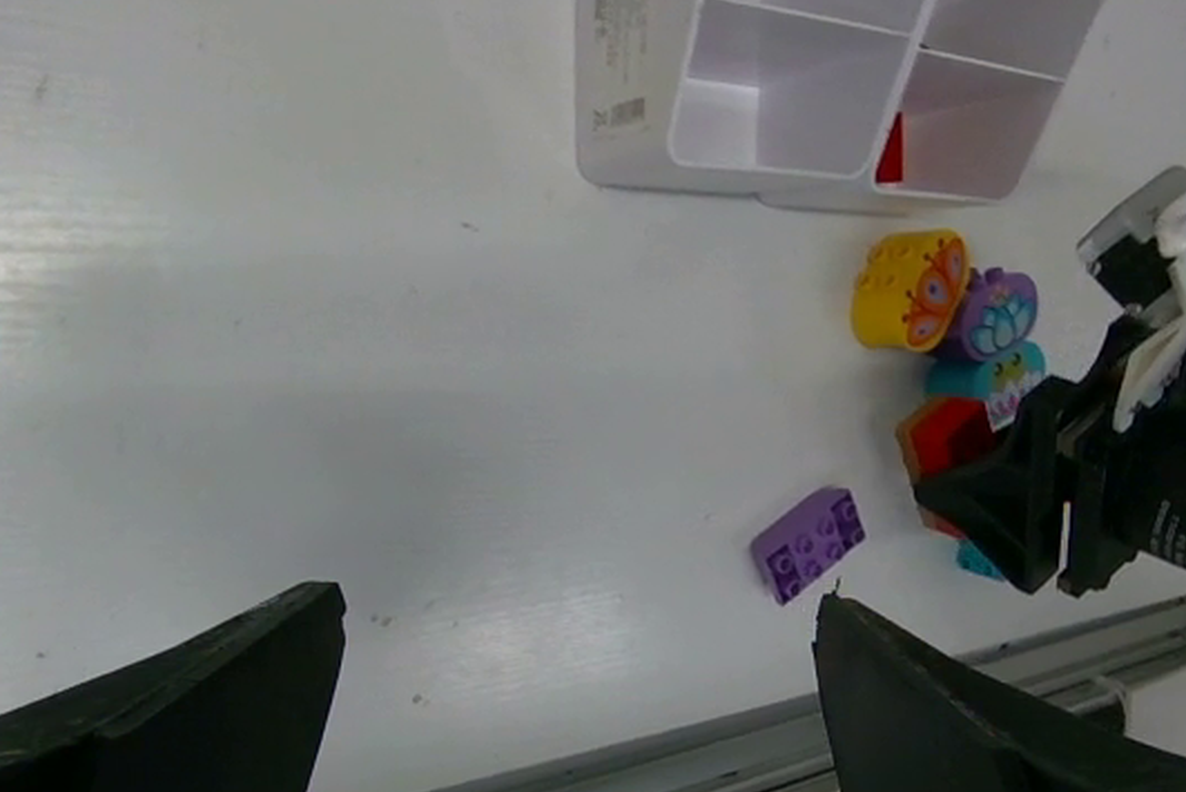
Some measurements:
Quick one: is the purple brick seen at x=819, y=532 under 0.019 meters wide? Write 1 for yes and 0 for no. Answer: 0
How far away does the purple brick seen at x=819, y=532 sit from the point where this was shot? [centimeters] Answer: approx. 44.3 centimeters
